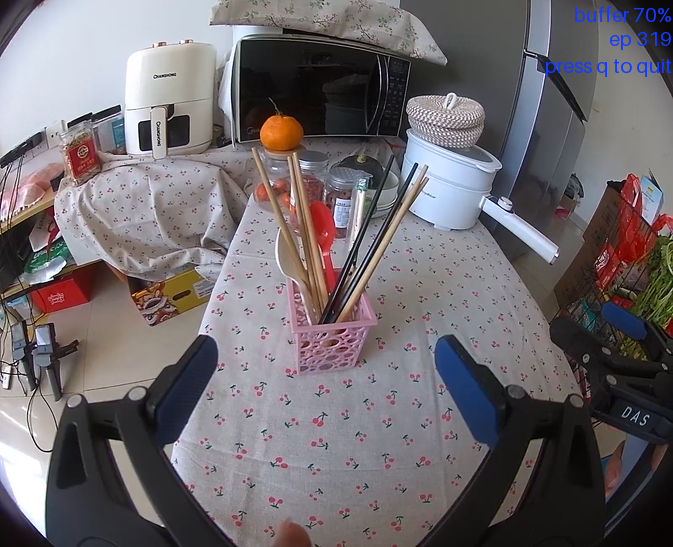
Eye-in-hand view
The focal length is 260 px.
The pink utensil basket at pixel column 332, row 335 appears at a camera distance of 9.1 inches.
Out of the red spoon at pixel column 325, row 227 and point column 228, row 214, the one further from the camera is point column 228, row 214.
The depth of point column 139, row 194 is 18.0 inches.
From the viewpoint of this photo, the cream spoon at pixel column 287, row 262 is 9.5 inches away.
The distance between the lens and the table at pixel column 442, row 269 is 17.3 inches.
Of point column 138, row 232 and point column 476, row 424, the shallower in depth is point column 476, row 424.
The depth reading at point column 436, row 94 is 25.5 inches.
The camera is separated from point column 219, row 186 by 21.1 inches.
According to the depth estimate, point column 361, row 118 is 23.4 inches from the camera.
